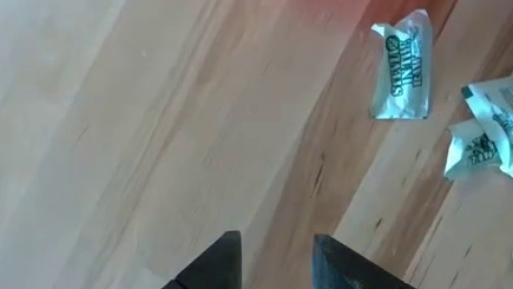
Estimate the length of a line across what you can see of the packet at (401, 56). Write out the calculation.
Actual span: about 5.4 cm
Edges: (400, 118), (402, 19)
Apparent span = sqrt((402 - 400)^2 + (118 - 19)^2) = 99 px
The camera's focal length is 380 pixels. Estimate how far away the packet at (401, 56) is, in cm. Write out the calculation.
Depth = focal length * actual span / apparent span = 380 * 5.4 / 99 = 20.7 cm
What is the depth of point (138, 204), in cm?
23.1
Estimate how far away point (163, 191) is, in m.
0.229
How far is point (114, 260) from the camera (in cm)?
23.0
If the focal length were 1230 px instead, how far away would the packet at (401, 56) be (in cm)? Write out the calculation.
Depth = focal length * actual span / apparent span = 1230 * 5.4 / 99 = 67.1 cm
